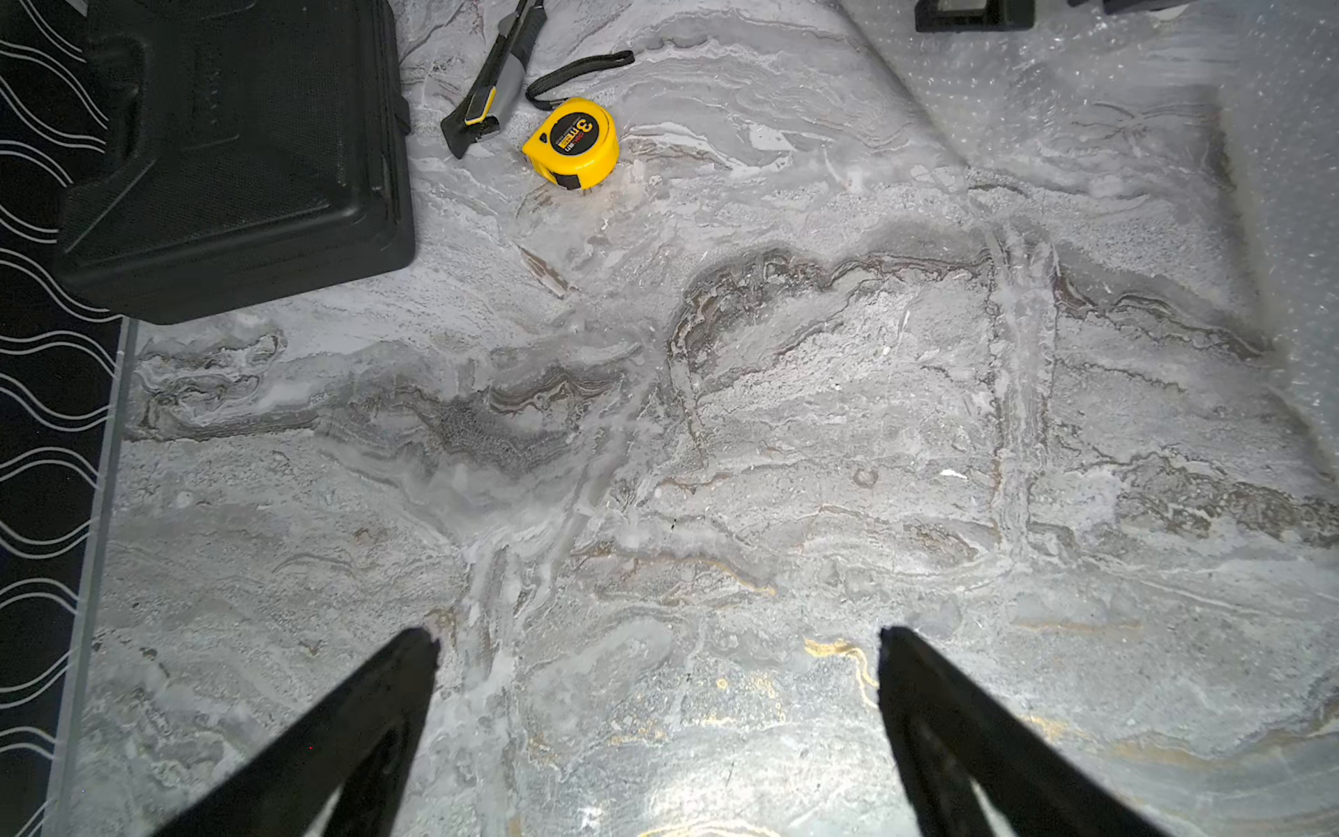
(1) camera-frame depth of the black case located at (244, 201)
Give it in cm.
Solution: 28.3 centimetres.
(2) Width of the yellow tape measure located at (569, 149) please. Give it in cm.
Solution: 5.9 centimetres.
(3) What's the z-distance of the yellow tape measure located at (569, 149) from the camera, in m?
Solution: 0.325 metres.
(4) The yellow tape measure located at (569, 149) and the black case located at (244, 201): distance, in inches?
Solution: 7.9 inches.
